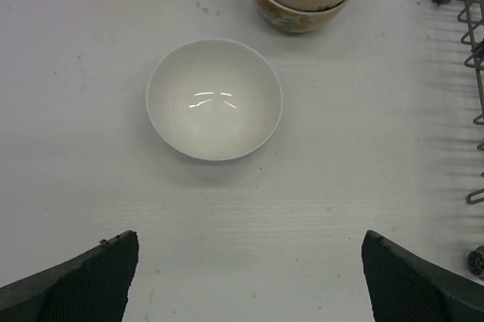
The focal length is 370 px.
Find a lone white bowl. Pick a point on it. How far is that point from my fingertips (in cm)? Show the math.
Where the fingertips would meet: at (245, 257), depth ≈ 14.8 cm
Lone white bowl: at (214, 98), depth ≈ 38.5 cm
Ahead = object depth - fingertip depth = 38.5 - 14.8 = 23.7 cm
Right of the fingertips ≈ -4.6 cm
Down from the fingertips ≈ -12.6 cm
Straight-line distance = √(ahead² + right² + down²) = √(23.7² + (-4.6)² + (-12.6)²) = 27.2 cm
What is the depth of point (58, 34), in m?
0.38
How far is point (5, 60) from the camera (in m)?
0.36
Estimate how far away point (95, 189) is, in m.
0.35
